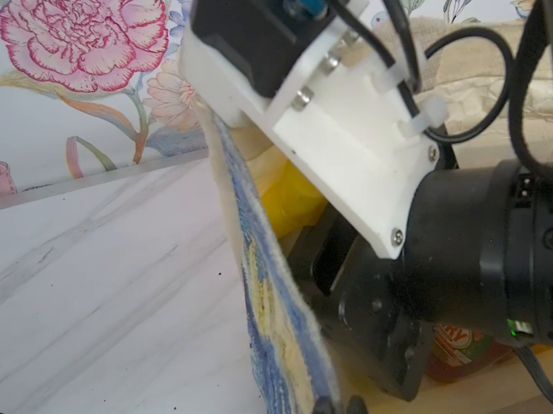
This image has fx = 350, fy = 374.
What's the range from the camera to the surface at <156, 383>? 352 millimeters
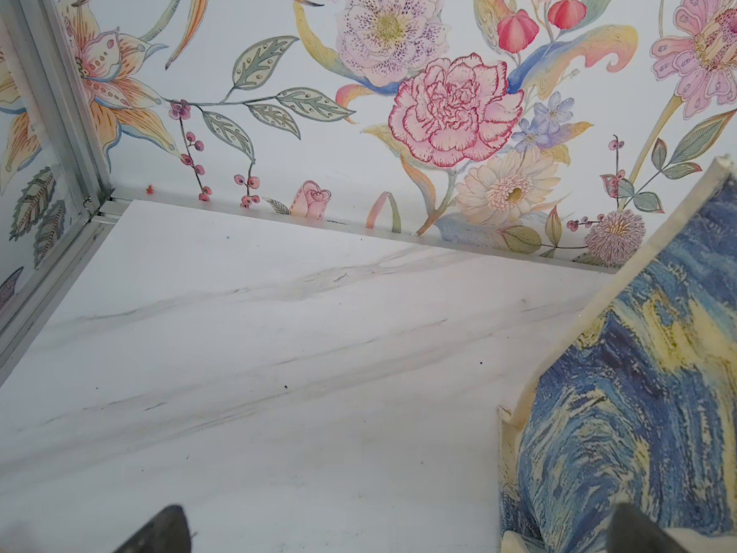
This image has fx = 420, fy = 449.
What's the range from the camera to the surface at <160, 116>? 524 millimeters
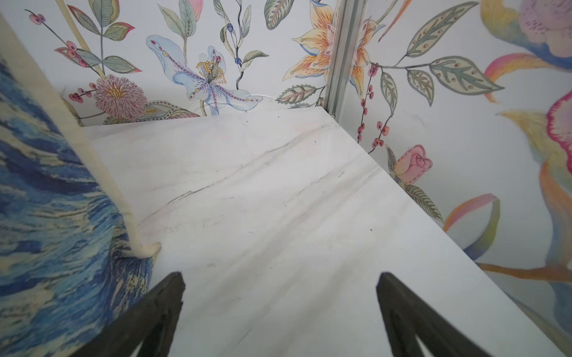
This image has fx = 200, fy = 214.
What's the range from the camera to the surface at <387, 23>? 345 millimeters
